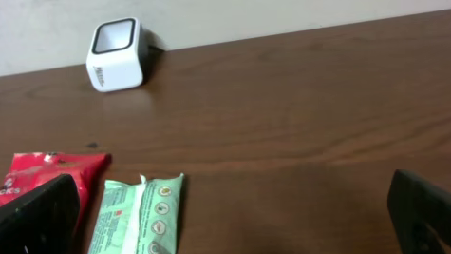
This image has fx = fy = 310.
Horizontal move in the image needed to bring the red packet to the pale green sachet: right.
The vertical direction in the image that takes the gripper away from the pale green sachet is up.
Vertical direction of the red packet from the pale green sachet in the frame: up
